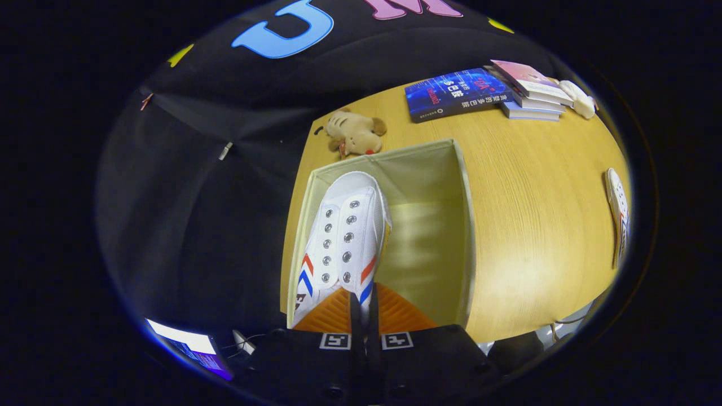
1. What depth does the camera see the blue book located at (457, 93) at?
12.1 inches
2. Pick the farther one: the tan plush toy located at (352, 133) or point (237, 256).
point (237, 256)
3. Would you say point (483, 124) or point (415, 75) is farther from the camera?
point (415, 75)
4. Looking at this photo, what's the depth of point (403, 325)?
3.2 inches
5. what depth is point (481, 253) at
9.6 inches
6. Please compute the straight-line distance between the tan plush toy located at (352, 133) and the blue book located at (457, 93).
11.4 inches
